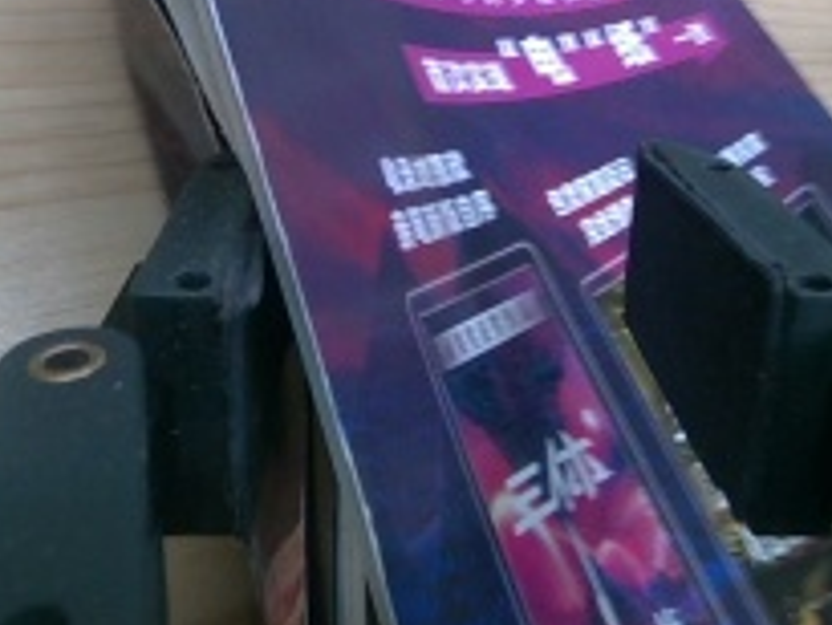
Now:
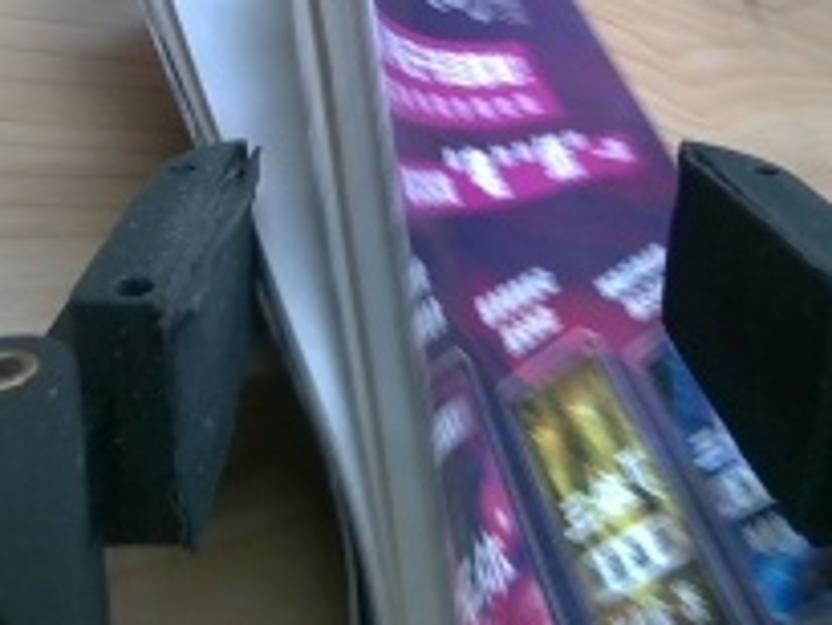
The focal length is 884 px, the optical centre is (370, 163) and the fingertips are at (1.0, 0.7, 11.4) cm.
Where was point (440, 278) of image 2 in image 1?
[497, 170]
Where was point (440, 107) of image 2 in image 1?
out of view
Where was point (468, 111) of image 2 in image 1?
out of view
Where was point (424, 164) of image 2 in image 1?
[474, 55]
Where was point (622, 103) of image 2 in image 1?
out of view
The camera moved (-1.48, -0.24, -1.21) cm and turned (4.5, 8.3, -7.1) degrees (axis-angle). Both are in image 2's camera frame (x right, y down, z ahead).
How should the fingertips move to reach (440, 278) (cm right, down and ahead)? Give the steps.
In image 1: (497, 170)
Lens distortion: small
With the camera's turn undone = (497, 170) rotated by (-4.5, -8.3, 7.1) degrees = (362, 247)
Disparity in x = 362 - 440 = -78 px
Pixels from centre = 362 - 370 = -8 px
Depth = (focal length * move right - pixels from centre * move ahead) / disparity = (884 * (-1.48) - (-8) * (-1.21)) / (-78) = (-1308.32 - 9.68) / (-78) = -1318 / (-78) = 16.9 cm
Right of the camera = (x - centre x) * depth / focal length = (440 - 370) * 16.9 / 884 = 1.3 cm
Down from the camera = (y - centre y) * depth / focal length = (278 - 163) * 16.9 / 884 = 2.2 cm
From the fingertips = (right, down, depth) - fingertips = (1.3, 2.2, 16.9) - (1.0, 0.7, 11.4) = (0.3, 1.5, 5.5) cm
Would closing now pinch that exact spot? no
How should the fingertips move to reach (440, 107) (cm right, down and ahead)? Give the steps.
In image 1: out of view, so can't triangulate
Depth: about 19.3 cm
Right of the camera = (x - centre x) * depth / focal length = (440 - 370) * 19.3 / 884 = 1.5 cm
Down from the camera = (y - centre y) * depth / focal length = (107 - 163) * 19.3 / 884 = -1.2 cm
From the fingertips = (right, down, depth) - fingertips = (1.5, -1.2, 19.3) - (1.0, 0.7, 11.4) = (0.5, -1.9, 7.9) cm
Would closing now pinch that exact spot? no
